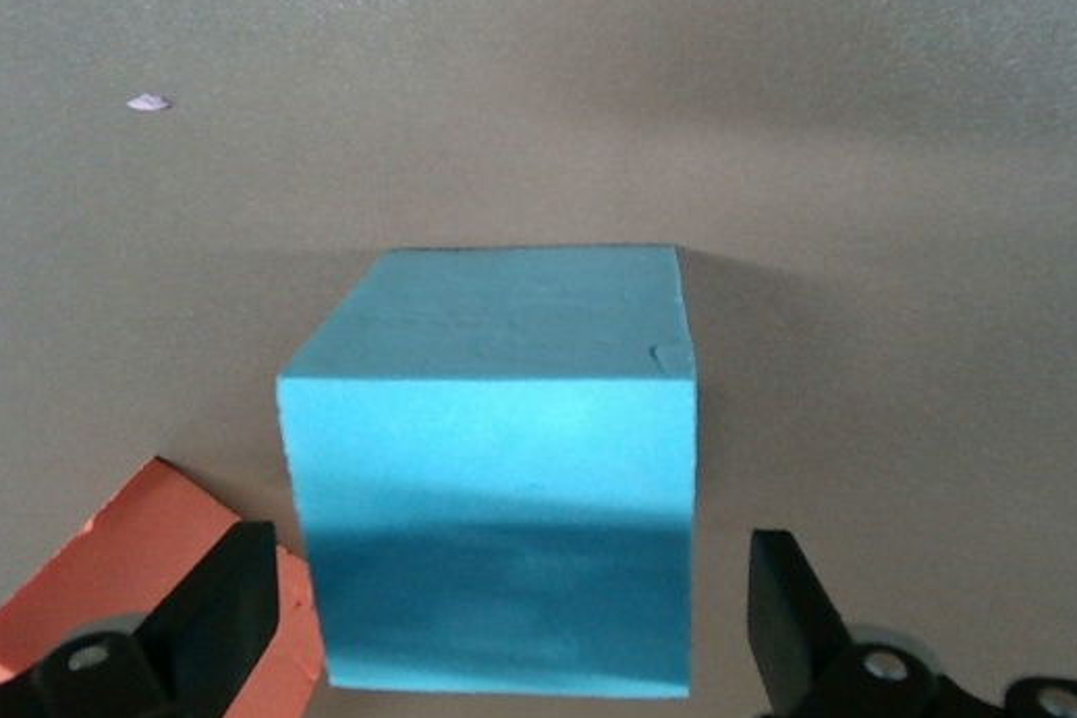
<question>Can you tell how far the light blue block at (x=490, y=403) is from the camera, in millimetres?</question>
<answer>approximately 117 mm</answer>
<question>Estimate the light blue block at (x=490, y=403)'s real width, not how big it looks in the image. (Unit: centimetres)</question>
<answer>approximately 6.1 cm</answer>
